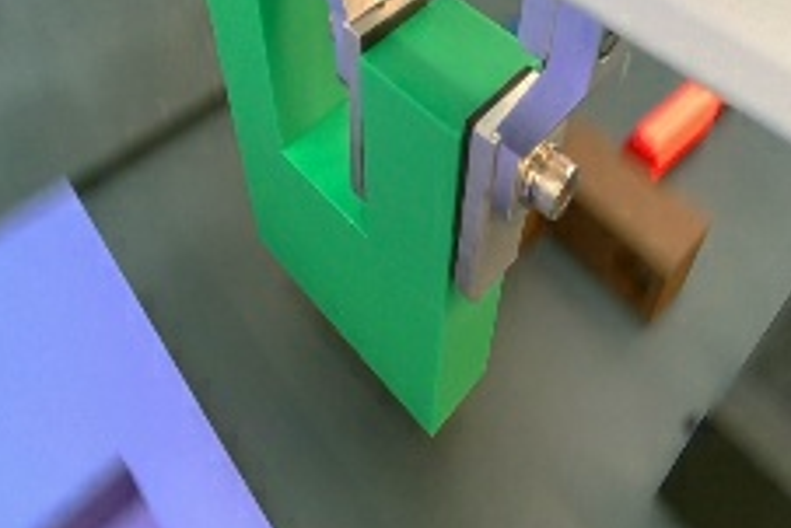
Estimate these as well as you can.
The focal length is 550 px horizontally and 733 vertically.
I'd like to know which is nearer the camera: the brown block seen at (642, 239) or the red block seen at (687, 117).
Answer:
the brown block
